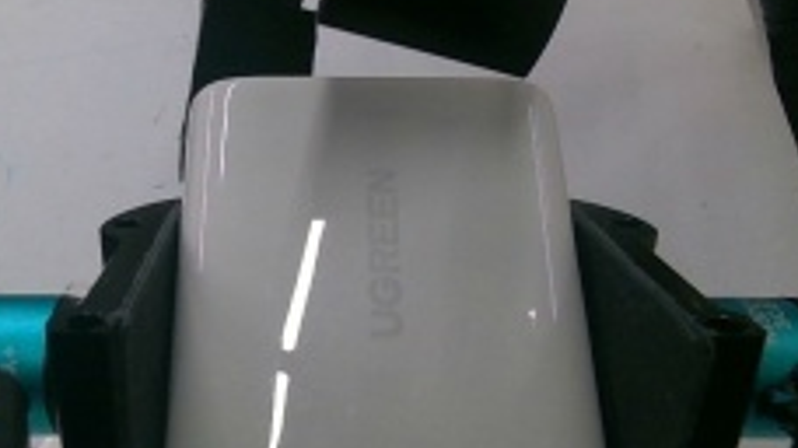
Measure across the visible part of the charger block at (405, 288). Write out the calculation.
Real span ≈ 4.1 cm
Endpoints: (180, 288), (579, 288)
Span in the image = 579 - 180 = 399 px
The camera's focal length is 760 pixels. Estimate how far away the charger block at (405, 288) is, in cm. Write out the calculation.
Depth = focal length × real span / span in the image = 760 × 4.1 / 399 = 7.8 cm
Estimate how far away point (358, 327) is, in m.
0.075
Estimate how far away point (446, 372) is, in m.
0.074
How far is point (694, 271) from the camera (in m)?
0.214
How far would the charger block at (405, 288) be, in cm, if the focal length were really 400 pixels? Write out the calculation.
Depth = focal length × real span / span in the image = 400 × 4.1 / 399 = 4.1 cm
